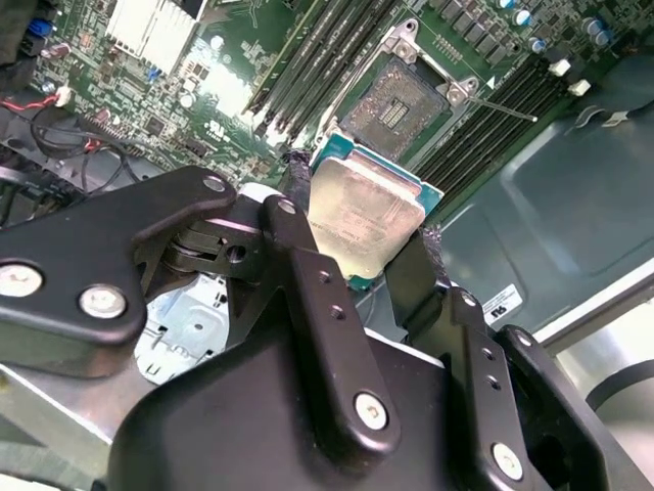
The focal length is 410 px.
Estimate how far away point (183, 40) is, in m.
0.26
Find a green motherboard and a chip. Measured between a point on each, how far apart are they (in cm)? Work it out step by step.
Green motherboard: at (207, 120), depth: about 29.2 cm
Chip: at (395, 109), depth: about 27.9 cm
Offset across the image: about 13.3 cm
Depth offset = 29.2 - 27.9 = 1.3 cm
Straight-line distance = sqrt(offset across the image^2 + depth offset^2) = sqrt(13.3^2 + 1.3^2) = 13.4 cm
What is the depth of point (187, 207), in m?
0.09
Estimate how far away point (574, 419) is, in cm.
8.9
